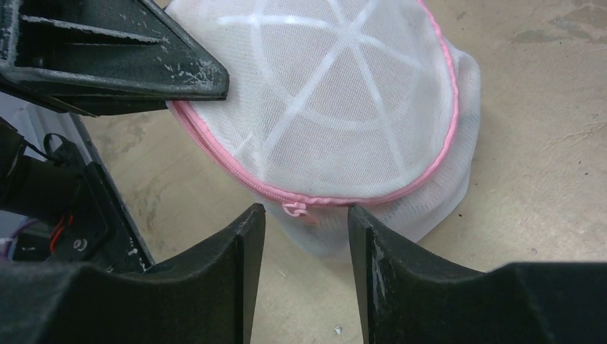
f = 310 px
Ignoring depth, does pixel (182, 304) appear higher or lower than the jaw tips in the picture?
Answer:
lower
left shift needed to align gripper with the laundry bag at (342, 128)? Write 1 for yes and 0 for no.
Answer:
0
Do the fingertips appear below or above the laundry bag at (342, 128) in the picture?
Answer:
below
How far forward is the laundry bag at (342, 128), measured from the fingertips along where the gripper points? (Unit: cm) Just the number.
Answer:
3
